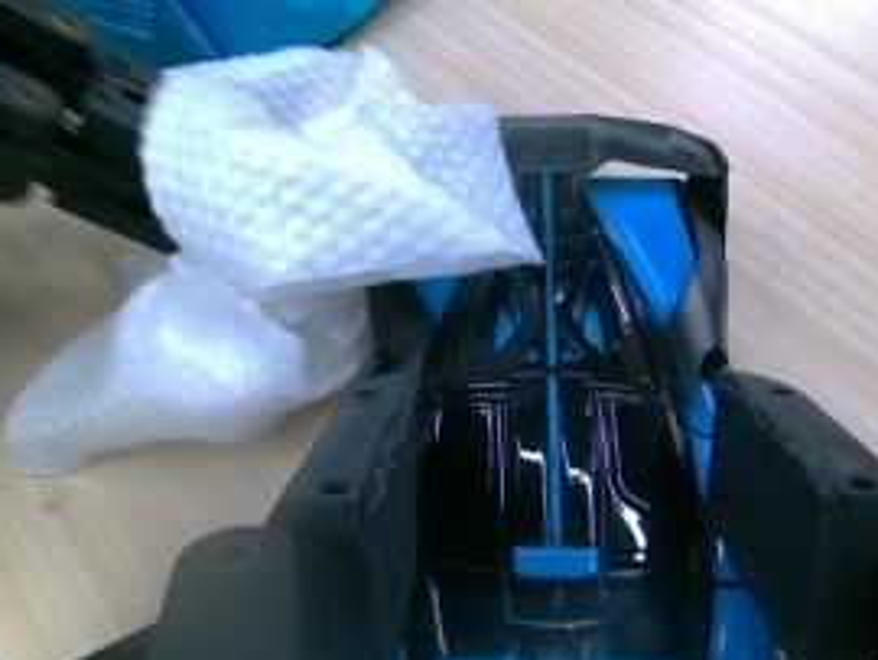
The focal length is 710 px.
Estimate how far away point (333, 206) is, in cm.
10.1
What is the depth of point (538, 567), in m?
0.082
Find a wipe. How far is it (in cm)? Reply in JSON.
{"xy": [326, 183], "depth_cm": 10.3}
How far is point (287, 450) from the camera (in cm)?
14.1
